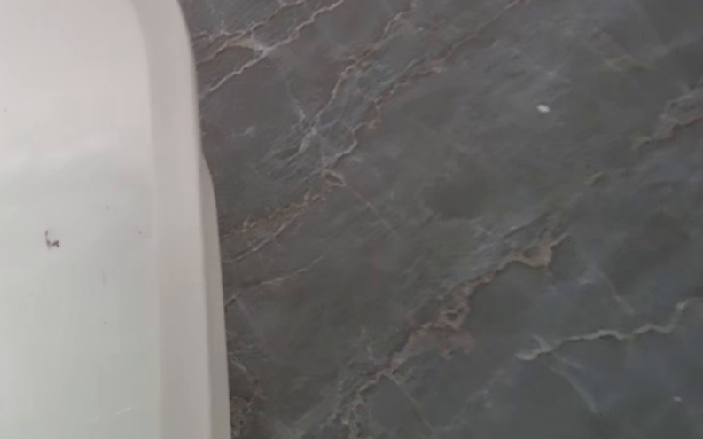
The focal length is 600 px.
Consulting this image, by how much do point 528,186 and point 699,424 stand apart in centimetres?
5.8

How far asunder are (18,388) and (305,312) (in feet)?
0.27

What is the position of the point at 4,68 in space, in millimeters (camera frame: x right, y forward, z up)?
(-89, 140, 37)

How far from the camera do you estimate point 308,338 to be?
15.2 centimetres

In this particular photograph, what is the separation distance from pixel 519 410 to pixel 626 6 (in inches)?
3.79

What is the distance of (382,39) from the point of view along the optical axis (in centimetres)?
17.7

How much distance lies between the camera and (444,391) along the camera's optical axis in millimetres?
147

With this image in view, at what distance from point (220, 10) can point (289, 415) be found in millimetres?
116

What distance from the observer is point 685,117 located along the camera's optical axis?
0.17m

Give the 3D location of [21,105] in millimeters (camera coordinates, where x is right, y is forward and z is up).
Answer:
(-90, 150, 30)

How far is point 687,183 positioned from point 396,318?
6.8 cm

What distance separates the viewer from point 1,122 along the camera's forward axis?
152 millimetres

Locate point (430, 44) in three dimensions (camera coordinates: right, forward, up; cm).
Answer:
(1.8, 17.6, 4.3)

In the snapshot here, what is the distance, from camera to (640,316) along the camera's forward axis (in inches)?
5.93

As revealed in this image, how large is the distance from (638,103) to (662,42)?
0.02 m

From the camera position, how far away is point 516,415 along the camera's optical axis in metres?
0.14

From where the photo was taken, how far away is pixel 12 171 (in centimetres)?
16.1

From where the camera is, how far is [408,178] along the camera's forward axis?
16.4cm
